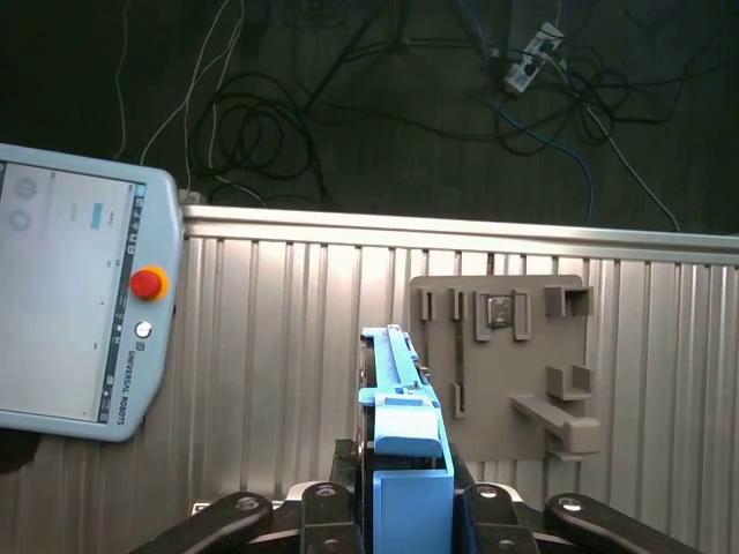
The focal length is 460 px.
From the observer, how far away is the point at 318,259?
53.0 centimetres

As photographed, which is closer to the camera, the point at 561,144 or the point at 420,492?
the point at 420,492

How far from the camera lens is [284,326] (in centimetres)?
52.7

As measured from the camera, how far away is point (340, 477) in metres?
0.123

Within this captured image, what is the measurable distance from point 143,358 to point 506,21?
142.7 cm

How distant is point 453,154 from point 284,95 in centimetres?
53.6

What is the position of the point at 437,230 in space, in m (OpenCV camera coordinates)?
(0.080, -0.063, 0.543)

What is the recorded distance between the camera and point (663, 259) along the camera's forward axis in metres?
0.559

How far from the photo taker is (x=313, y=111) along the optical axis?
53.59 inches

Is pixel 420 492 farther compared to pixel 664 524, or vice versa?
pixel 664 524

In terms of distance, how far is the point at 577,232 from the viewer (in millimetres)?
554

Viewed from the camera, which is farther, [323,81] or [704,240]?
[323,81]

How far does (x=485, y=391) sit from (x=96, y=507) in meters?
0.462

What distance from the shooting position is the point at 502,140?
1398 millimetres

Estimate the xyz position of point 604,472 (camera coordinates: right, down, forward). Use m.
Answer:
(0.286, 0.231, 0.551)

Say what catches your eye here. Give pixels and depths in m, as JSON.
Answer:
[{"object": "grey fixture plate", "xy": [502, 359], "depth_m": 0.534}, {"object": "disk", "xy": [398, 398], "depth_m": 0.120}, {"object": "teach pendant", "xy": [69, 300], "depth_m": 0.484}, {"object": "ribbed metal desk", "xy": [290, 347], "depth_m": 0.527}]

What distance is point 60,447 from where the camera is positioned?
1.669ft

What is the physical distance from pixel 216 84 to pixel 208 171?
26.0 centimetres
